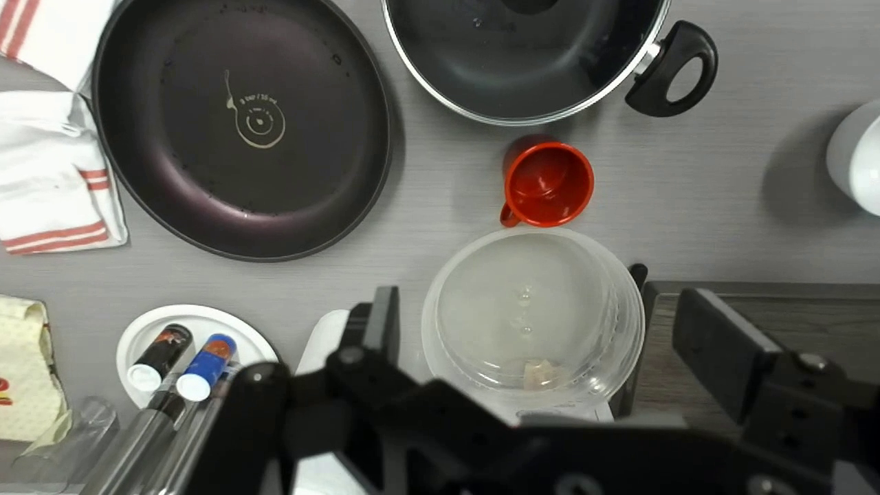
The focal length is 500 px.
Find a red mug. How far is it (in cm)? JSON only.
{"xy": [550, 185], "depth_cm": 59.9}
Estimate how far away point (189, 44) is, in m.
0.541
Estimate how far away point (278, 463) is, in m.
0.084
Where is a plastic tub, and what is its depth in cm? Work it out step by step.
Location: (526, 303)
Endpoints: (421, 323), (644, 325)
Apparent size = sqrt((644 - 421)^2 + (325 - 323)^2) = 223 px
Actual size: about 27.5 cm
Depth = focal length * actual size / apparent size = 500 * 27.5 / 223 = 61.7 cm
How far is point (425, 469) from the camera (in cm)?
9.9
